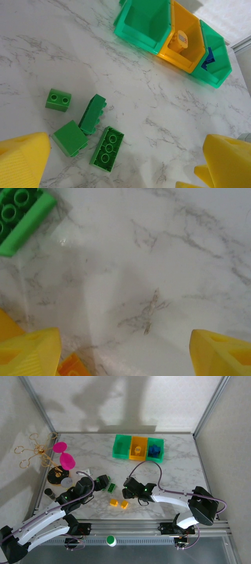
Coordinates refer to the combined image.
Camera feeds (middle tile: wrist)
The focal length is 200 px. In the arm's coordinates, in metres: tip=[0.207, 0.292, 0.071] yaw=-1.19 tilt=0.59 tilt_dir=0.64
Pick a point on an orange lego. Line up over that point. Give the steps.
Orange lego: pixel (74, 369)
Where the gripper would land: (139, 320)
Offset right in the image: about -0.046 m
Offset up in the image: about -0.035 m
Image right, in the arm's axes = (cos(yaw), sin(yaw)) = (cos(-1.19), sin(-1.19)) = (0.372, -0.928)
Image up, in the arm's axes = (-sin(yaw), cos(yaw)) = (0.928, 0.372)
Move = offset right * image right + offset up * image up = -0.046 * (0.372, -0.928) + (-0.035) * (0.928, 0.372) = (-0.050, 0.030) m
Target = tip + move = (0.207, 0.292) + (-0.050, 0.030) = (0.157, 0.322) m
Length of the move = sqrt((-0.050)^2 + 0.030^2) = 0.058 m
Already lined up (within 0.02 m)? 0.058 >= 0.02, so no
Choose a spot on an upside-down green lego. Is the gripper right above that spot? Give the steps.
Upside-down green lego: pixel (14, 212)
Where the gripper would land: (139, 320)
Offset right in the image: about -0.097 m
Offset up in the image: about 0.085 m
Image right, in the arm's axes = (cos(yaw), sin(yaw)) = (cos(-1.19), sin(-1.19)) = (0.372, -0.928)
Image up, in the arm's axes = (-sin(yaw), cos(yaw)) = (0.928, 0.372)
Move = offset right * image right + offset up * image up = -0.097 * (0.372, -0.928) + 0.085 * (0.928, 0.372) = (0.043, 0.122) m
Target = tip + move = (0.207, 0.292) + (0.043, 0.122) = (0.250, 0.414) m
Length of the move = sqrt(0.043^2 + 0.122^2) = 0.129 m
Lined up (within 0.02 m)? 0.129 >= 0.02, so no
